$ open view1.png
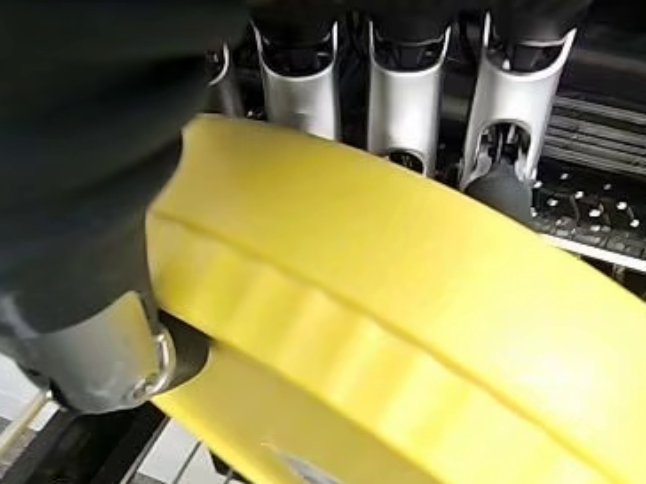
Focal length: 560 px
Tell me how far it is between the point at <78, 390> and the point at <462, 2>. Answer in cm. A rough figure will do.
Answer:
9
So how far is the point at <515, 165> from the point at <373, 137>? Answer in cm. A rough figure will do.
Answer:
3
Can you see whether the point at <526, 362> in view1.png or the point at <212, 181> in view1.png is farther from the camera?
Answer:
point at <212, 181> in view1.png
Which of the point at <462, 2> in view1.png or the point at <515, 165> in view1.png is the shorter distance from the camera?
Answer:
point at <462, 2> in view1.png
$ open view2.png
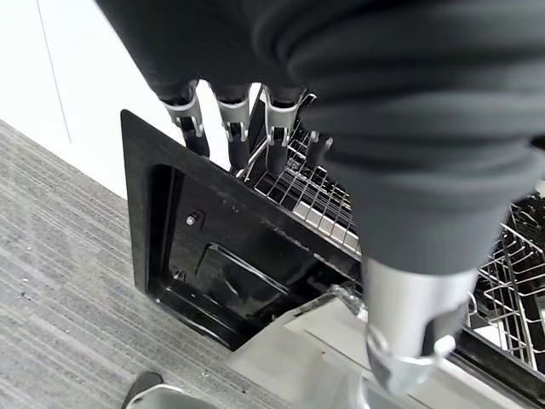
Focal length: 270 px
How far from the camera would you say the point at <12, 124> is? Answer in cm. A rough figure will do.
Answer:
76
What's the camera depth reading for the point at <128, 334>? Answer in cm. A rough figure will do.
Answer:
61
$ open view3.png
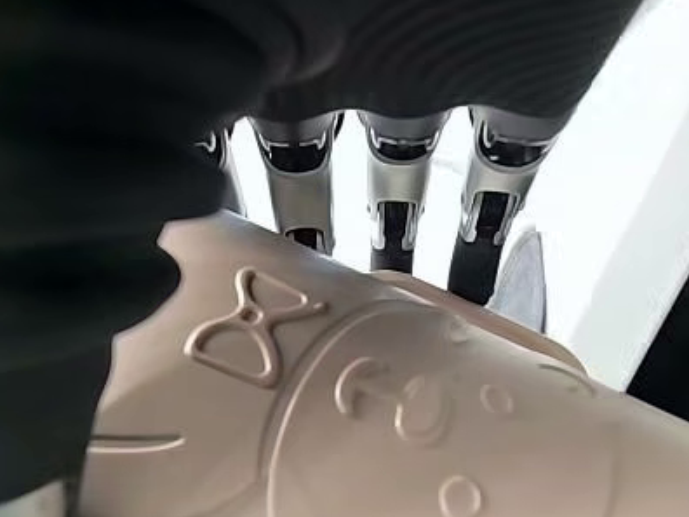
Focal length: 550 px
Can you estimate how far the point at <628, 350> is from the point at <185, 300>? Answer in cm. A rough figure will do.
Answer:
27
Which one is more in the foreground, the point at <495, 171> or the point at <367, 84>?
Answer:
point at <367, 84>
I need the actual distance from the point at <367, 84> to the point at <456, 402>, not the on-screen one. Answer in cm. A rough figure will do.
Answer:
5
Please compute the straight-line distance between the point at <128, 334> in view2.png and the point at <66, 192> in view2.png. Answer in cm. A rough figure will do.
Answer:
43
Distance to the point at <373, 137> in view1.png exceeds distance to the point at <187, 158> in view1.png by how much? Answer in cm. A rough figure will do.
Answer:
3
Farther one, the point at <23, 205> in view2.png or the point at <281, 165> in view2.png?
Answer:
point at <23, 205> in view2.png
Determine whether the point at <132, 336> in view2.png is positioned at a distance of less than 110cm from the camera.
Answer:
Yep.
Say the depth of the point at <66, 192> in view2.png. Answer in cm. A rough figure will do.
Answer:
73
